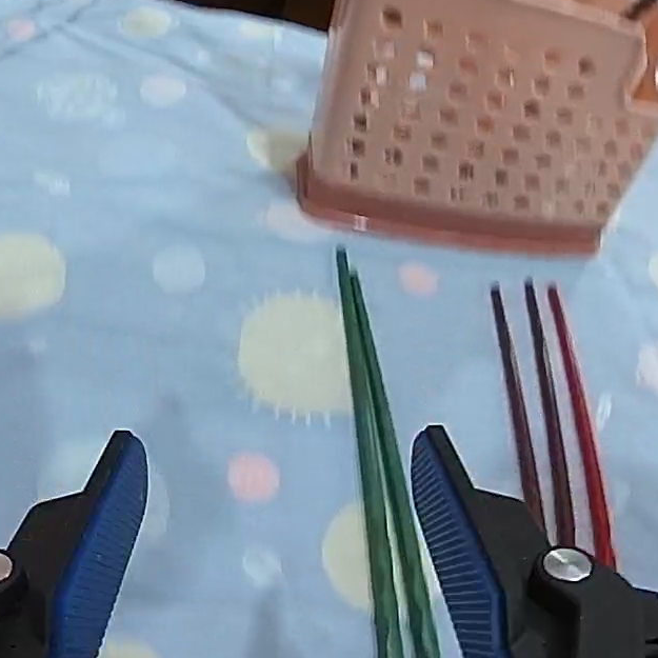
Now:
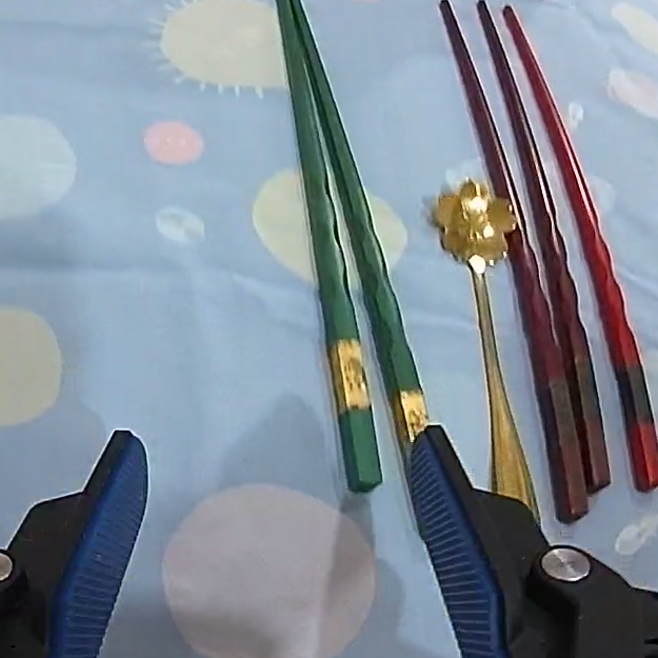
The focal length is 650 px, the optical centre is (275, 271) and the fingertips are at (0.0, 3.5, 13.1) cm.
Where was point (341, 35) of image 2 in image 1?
[401, 343]
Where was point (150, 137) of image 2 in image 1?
[232, 472]
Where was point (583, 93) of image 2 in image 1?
[613, 381]
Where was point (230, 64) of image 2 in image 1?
[301, 386]
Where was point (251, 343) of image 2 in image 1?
out of view
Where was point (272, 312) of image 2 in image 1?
[335, 641]
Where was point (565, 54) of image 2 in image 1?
[601, 334]
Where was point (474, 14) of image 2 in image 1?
[521, 299]
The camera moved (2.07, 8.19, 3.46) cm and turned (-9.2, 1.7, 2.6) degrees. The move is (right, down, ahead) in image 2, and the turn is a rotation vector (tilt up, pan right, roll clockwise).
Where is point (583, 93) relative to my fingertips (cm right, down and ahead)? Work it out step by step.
Same point in image 1: (613, 381)
Lens distortion: too large to triangulate
Depth by eye ~ 26.8 cm
Right of the camera ~ 14.3 cm
Down from the camera ~ -8.2 cm
From the fingertips = (right, down, depth) - fingertips = (14.3, -8.2, 26.8) - (0.0, 3.5, 13.1) = (14.3, -11.7, 13.7) cm
Between the fingers? no
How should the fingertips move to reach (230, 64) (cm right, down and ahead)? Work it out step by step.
Same point in image 1: (301, 386)
Lens distortion: small
With the camera's turn undone = (301, 386) rotated by (9.2, -1.7, -2.6) degrees = (284, 280)
Shift in y = 280 - 64 = 216 px
Pixels from centre = 280 - 271 = 9 px
Depth = (focal length * move down - pixels from centre * move ahead) / shift = (650 * 8.19 - 9 * 3.46) / 216 = (5323.5 - 31.14) / 216 = 5292.36 / 216 = 24.5 cm
Right of the camera ~ -1.8 cm
Down from the camera ~ -8.1 cm
From the fingertips = (right, down, depth) - fingertips = (-1.8, -8.1, 24.5) - (0.0, 3.5, 13.1) = (-1.8, -11.6, 11.4) cm
Between the fingers? no
